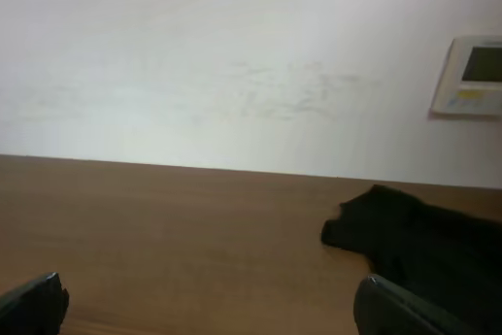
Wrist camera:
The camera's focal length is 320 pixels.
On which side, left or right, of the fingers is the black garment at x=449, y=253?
Right
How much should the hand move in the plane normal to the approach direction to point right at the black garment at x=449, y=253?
Right: 30.5cm / down: 18.8cm
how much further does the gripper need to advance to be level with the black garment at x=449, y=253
Approximately 25.2cm
